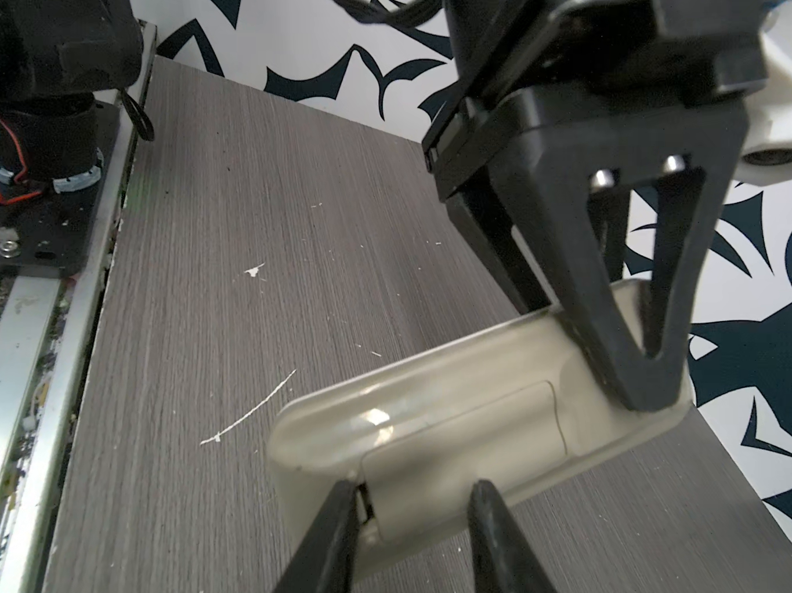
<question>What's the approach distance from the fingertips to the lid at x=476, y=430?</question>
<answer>Roughly 1.3 centimetres.</answer>
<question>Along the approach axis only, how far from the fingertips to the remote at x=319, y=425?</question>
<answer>Estimated 0.9 centimetres.</answer>
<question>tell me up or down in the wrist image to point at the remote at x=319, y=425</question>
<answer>Up, in its own frame.</answer>
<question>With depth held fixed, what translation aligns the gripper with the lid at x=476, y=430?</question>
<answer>That's 1.7 centimetres to the right and 0.7 centimetres up.</answer>
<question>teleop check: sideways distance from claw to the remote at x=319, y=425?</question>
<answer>2.3 centimetres to the left or so.</answer>
